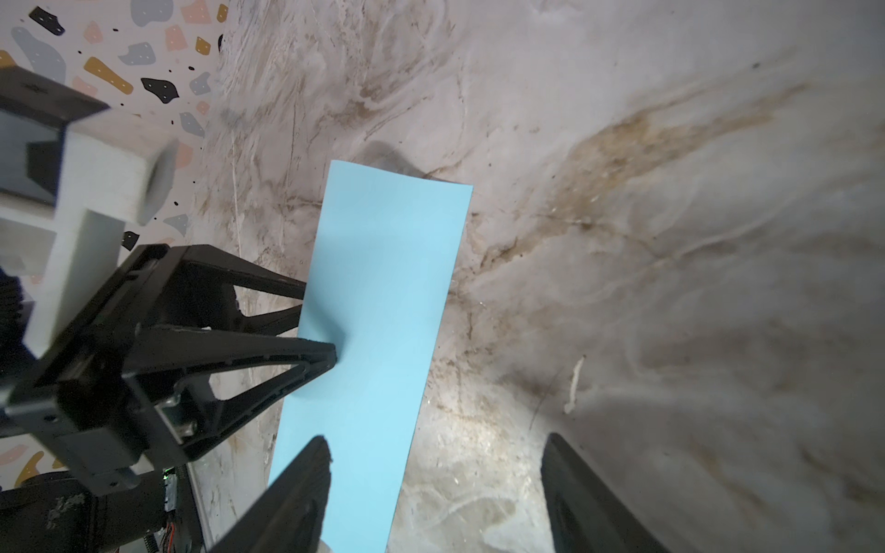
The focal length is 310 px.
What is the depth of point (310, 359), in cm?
16.3
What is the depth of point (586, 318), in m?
0.104
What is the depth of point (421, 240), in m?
0.152
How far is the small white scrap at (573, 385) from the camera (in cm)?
10.0
